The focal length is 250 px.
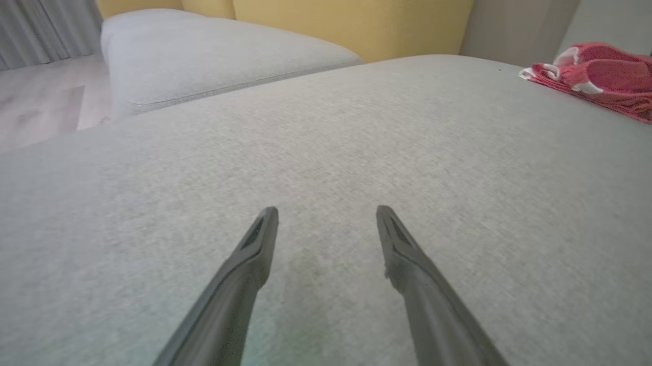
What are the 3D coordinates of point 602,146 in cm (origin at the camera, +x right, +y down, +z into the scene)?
(23.5, -4.1, 20.0)

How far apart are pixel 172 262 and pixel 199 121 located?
150 mm

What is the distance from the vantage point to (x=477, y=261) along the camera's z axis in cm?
11.4

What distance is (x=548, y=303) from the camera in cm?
10.2

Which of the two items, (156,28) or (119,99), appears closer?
(119,99)

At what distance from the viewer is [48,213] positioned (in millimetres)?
130

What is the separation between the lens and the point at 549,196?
0.148 m

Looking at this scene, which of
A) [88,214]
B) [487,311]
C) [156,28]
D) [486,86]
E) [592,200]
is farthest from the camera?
[156,28]

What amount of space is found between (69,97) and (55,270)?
6.644 feet

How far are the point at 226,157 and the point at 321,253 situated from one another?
0.322 feet

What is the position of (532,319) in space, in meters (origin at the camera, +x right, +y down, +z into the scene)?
(0.083, 0.051, 0.097)

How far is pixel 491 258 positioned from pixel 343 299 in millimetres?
73

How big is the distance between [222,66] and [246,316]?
1.740 feet

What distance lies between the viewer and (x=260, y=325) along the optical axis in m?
0.090

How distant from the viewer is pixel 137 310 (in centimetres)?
9.2

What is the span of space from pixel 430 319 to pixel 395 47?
2.330 ft

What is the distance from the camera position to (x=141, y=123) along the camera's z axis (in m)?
0.222

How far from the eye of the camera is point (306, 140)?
0.183 m

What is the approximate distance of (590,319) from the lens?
0.322 ft

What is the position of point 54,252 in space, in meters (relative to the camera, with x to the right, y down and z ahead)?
(-0.128, 0.027, 0.110)

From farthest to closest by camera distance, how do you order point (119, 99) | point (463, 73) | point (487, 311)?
point (119, 99) > point (463, 73) > point (487, 311)

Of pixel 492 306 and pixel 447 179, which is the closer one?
pixel 492 306

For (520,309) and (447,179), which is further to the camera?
(447,179)
